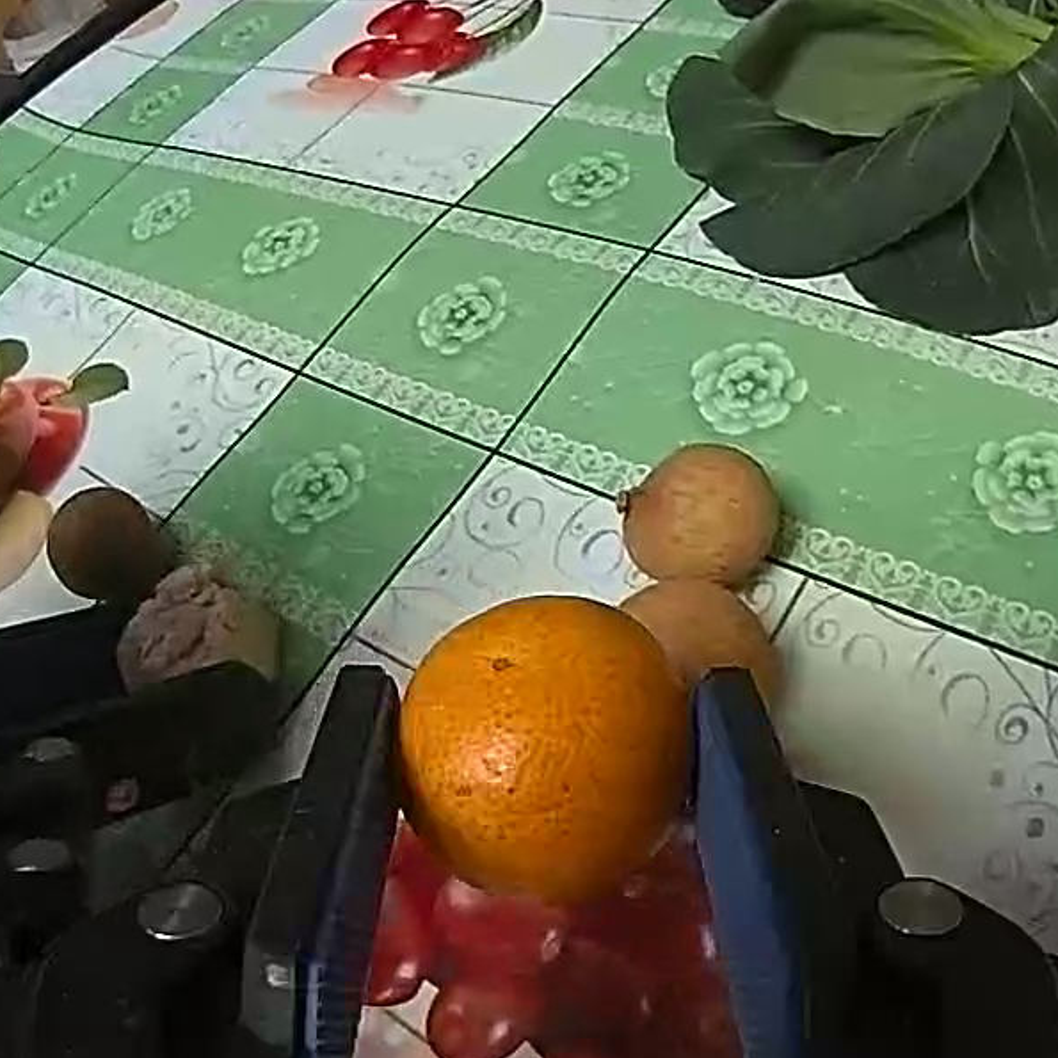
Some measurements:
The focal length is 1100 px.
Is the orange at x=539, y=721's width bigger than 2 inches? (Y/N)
N.

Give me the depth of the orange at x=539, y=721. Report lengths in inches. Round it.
4 inches.

